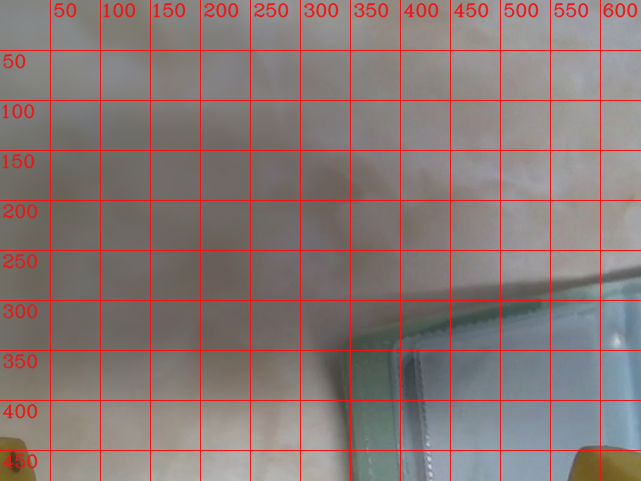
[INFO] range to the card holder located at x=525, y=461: 14.8 cm
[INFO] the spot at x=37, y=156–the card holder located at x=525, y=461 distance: 14.9 cm
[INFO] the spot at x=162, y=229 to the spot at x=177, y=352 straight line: 3.1 cm
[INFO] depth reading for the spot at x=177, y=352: 13.1 cm
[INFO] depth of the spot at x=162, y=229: 13.0 cm
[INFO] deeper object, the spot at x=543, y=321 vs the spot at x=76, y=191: the spot at x=543, y=321
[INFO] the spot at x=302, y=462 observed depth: 13.7 cm
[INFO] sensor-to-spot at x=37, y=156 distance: 12.4 cm
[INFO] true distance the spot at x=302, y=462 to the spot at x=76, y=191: 8.8 cm
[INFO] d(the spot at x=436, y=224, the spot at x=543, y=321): 4.0 cm
